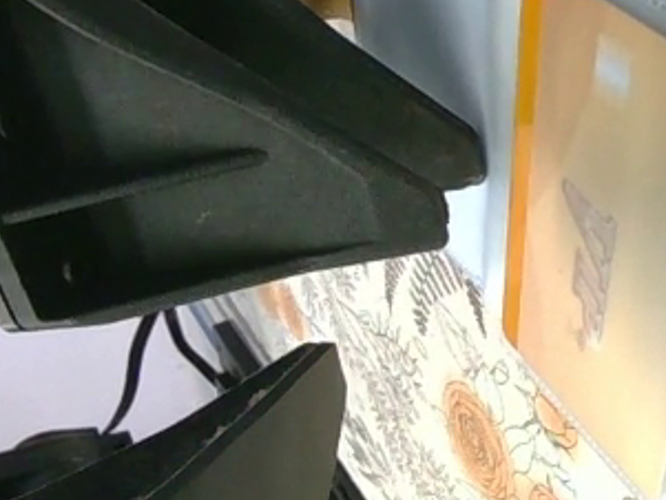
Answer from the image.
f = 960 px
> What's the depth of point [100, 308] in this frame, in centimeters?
19.2
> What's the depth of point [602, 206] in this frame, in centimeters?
15.5
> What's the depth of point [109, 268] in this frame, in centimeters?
19.9
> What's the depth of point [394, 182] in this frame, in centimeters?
17.4
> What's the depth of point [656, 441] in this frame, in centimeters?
16.1
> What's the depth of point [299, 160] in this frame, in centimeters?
17.7
